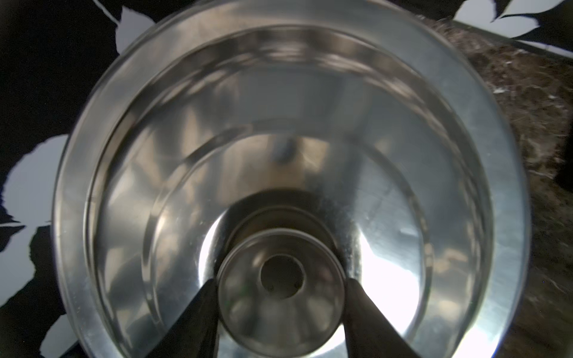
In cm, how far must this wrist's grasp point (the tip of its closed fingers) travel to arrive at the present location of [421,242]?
8.2

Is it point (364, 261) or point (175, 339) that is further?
point (364, 261)

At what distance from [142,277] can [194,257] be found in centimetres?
3.0

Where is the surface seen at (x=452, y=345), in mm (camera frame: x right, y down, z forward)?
(88, 83, 103)

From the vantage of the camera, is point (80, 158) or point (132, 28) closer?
point (80, 158)

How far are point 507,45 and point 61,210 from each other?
62.8 centimetres

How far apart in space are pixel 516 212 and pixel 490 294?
1.63 inches

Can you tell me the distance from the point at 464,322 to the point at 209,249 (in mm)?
141

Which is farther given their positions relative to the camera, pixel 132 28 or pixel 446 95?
pixel 132 28

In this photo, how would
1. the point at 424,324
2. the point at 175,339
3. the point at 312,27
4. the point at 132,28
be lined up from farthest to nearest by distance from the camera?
the point at 132,28
the point at 424,324
the point at 312,27
the point at 175,339

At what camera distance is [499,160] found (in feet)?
0.320

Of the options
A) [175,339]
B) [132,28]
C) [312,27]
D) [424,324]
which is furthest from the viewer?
[132,28]

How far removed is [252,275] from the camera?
0.265ft

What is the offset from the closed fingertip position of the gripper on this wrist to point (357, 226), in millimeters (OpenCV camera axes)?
(42, -22, 18)

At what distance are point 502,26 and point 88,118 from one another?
628mm

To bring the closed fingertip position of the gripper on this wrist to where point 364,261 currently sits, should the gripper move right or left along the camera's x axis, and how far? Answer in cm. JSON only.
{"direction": "right", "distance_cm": 4.6}

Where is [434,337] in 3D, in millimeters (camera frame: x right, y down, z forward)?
(81, 82, 106)

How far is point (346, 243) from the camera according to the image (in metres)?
0.111

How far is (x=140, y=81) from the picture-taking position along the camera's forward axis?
0.098 metres

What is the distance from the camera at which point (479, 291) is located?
4.17 inches

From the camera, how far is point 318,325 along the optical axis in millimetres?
75

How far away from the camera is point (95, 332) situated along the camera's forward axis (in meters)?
0.101

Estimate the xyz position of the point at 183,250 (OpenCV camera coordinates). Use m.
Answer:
(-0.056, 0.041, 0.114)

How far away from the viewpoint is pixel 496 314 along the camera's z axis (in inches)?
4.02

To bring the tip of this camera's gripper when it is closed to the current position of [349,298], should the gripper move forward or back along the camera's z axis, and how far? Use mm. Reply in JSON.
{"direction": "back", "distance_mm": 23}

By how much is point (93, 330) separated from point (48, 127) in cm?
21.9

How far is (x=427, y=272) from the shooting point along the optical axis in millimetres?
113
